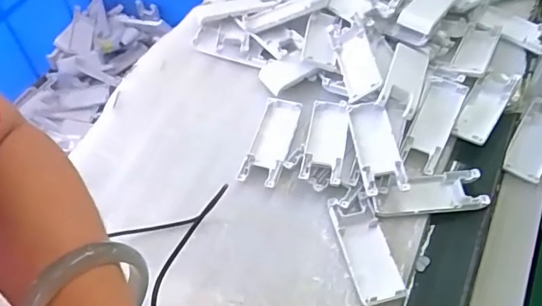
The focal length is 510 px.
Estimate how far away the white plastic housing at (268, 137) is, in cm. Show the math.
Endpoints: (299, 102), (266, 187)
Actual size ≈ 9.3 cm
Size in pixels = √((299 − 266)² + (187 − 102)²) = 91 px
Distance from the camera = focal length × actual size / size in pixels = 510 × 9.3 / 91 = 52.1 cm
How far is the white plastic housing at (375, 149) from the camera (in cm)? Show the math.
Endpoints: (353, 104), (377, 195)
Actual size ≈ 9.2 cm
Size in pixels = √((377 − 353)² + (195 − 104)²) = 94 px
Distance from the camera = focal length × actual size / size in pixels = 510 × 9.2 / 94 = 49.9 cm
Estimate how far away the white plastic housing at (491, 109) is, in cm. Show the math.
Endpoints: (504, 73), (463, 139)
Actual size ≈ 8.3 cm
Size in pixels = √((504 − 463)² + (139 − 73)²) = 78 px
Distance from the camera = focal length × actual size / size in pixels = 510 × 8.3 / 78 = 54.3 cm
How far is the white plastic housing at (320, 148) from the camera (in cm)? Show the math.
Endpoints: (345, 104), (329, 184)
Actual size ≈ 8.2 cm
Size in pixels = √((345 − 329)² + (184 − 104)²) = 82 px
Distance from the camera = focal length × actual size / size in pixels = 510 × 8.2 / 82 = 51.0 cm
